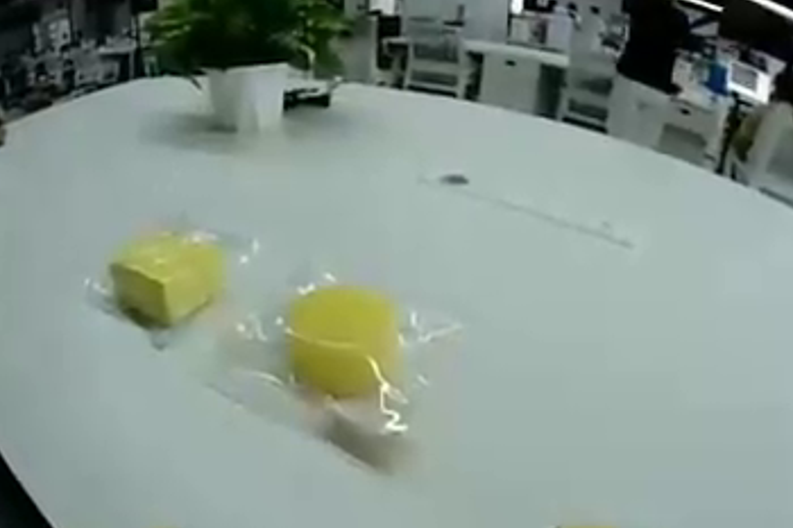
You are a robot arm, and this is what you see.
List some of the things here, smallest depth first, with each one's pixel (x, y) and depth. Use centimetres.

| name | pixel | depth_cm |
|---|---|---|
| yellow round sponge | [343, 341] | 29.2 |
| clear plastic bag | [254, 368] | 32.8 |
| yellow square sponge | [164, 279] | 34.1 |
| clear plastic bag | [241, 252] | 45.7 |
| white chair | [637, 112] | 218.6 |
| white desk | [547, 57] | 266.9 |
| white chair | [585, 98] | 267.2 |
| white chair | [438, 60] | 296.4 |

